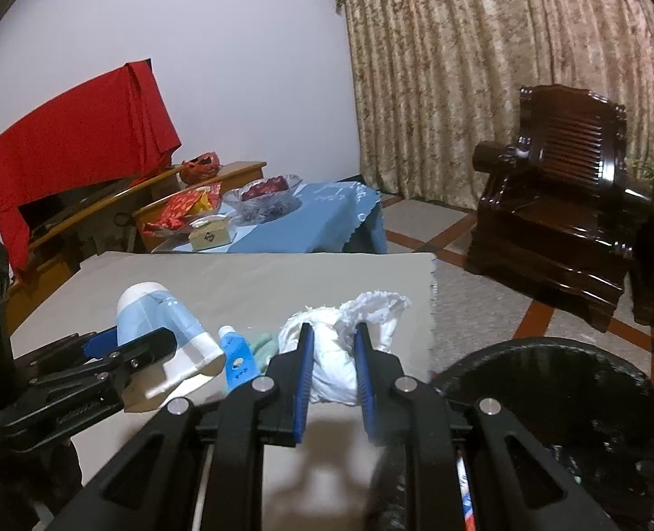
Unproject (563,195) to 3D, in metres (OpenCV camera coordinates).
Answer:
(1.297, -0.387, 1.073)

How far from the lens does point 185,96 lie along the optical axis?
4.551ft

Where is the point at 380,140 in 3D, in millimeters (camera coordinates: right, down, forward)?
(473, -1126, 2275)

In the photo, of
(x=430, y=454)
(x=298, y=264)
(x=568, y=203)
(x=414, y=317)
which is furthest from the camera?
(x=568, y=203)

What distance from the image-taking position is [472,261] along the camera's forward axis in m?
1.22

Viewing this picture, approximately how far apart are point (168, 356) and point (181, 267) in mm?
552

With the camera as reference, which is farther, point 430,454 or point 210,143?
point 210,143

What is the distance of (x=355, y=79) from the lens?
2147 millimetres

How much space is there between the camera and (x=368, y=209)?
99.6 centimetres

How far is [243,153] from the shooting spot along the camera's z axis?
1.82 meters

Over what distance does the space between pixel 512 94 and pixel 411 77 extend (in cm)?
83.4

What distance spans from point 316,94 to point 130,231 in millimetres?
1773

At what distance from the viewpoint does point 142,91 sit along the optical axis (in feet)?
3.23

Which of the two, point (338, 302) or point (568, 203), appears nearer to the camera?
point (338, 302)

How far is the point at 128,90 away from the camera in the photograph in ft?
3.10

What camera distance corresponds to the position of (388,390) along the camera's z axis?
79mm

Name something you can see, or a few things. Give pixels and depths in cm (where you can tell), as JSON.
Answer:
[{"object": "tissue box", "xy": [210, 236], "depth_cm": 69.3}, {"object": "blue-clothed low table", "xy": [314, 221], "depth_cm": 76.1}, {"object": "black-lined trash bin", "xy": [558, 402]}, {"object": "crumpled white tissue", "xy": [345, 330], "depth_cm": 13.3}, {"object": "fruit bowl", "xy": [267, 199], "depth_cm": 75.9}, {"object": "red cloth", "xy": [79, 149]}]

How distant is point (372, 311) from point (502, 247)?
1.18 metres
